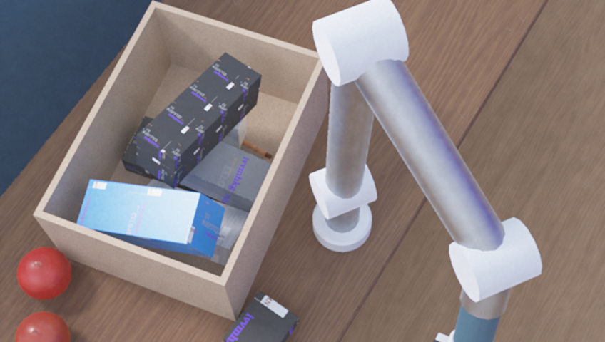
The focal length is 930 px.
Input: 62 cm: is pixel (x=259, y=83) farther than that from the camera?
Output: Yes
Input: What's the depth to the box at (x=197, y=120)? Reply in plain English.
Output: It's 134 cm away.
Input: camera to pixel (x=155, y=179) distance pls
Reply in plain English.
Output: Roughly 152 cm from the viewpoint.
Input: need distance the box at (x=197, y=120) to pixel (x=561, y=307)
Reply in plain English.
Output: Roughly 108 cm in a straight line.
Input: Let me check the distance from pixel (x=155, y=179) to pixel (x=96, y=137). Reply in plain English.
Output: Around 14 cm.
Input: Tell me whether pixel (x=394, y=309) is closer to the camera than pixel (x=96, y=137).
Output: No
